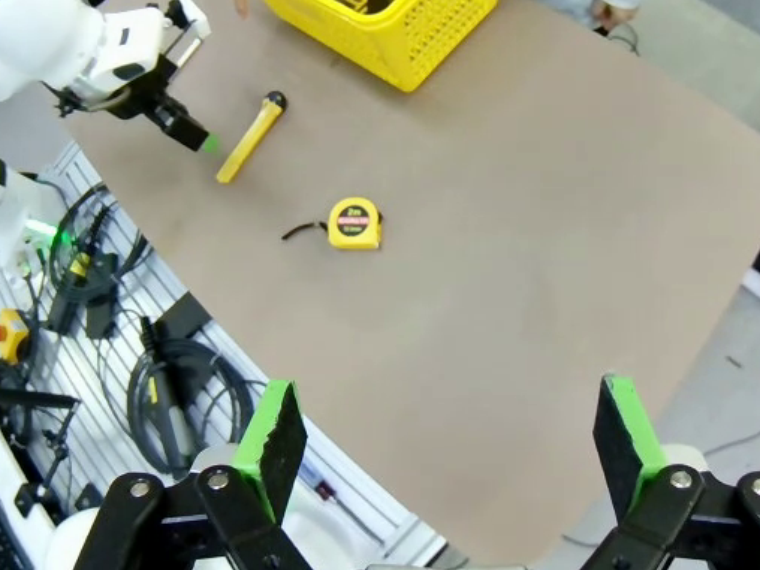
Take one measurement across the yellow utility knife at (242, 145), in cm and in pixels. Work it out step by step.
Physical size ≈ 14.4 cm
Endpoints: (217, 180), (282, 94)
Size in pixels = √((282 - 217)² + (180 - 94)²) = 108 px
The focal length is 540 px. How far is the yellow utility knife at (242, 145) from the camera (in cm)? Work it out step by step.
Depth = focal length × physical size / size in pixels = 540 × 14.4 / 108 = 72.0 cm
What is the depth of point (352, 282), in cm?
61.0
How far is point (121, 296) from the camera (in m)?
0.817
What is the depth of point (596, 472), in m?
0.502
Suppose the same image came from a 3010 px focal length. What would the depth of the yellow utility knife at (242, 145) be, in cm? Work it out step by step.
Depth = focal length × physical size / size in pixels = 3010 × 14.4 / 108 = 401.3 cm
